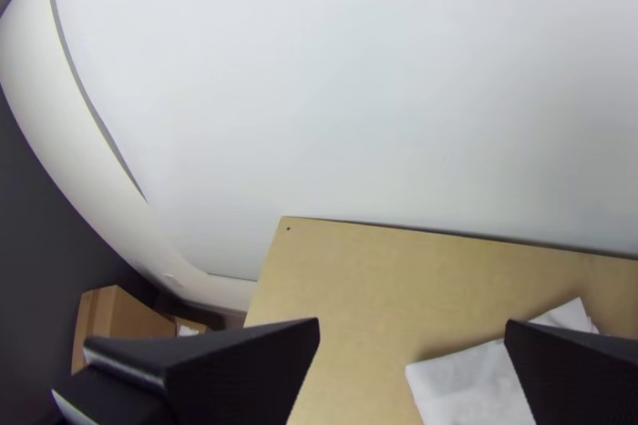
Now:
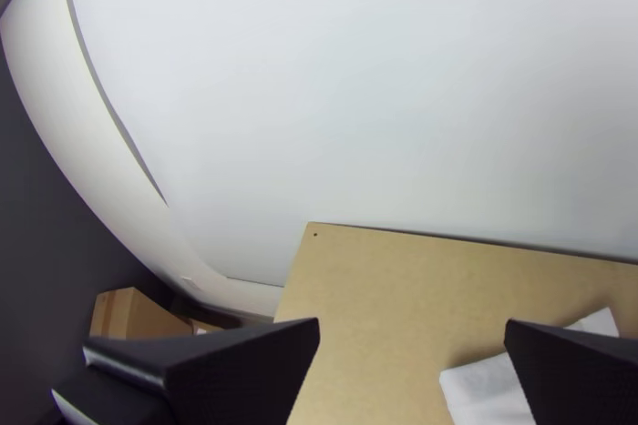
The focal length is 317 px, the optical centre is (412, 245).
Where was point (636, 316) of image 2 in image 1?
[610, 306]
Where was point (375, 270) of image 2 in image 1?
[346, 264]
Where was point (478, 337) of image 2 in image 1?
[448, 330]
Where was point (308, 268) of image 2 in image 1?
[281, 262]
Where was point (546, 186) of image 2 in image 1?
[518, 177]
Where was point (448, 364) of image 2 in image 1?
[416, 358]
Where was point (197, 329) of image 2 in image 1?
[180, 327]
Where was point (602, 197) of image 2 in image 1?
[577, 189]
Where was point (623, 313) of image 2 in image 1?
[597, 304]
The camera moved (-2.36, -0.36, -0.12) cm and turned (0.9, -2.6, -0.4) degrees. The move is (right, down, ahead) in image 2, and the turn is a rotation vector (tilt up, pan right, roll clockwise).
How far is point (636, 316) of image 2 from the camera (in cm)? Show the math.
In image 1: (610, 306)
Lens distortion: too large to triangulate
Depth by eye: about 48.1 cm
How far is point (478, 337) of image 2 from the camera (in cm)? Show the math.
In image 1: (448, 330)
Lens distortion: small
Corrected for the turn = (448, 330) rotated by (-0.9, 2.6, 0.4) degrees = (462, 336)
Parallax in x = 462 - 478 = -16 px
Pixels from centre = 462 - 412 = 50 px
Depth = (focal length * move right - pixels from centre * move ahead) / parallax = (317 * (-2.36) - 50 * (-0.12)) / (-16) = (-748.12 - (-6)) / (-16) = -742.12 / (-16) = 46.4 cm
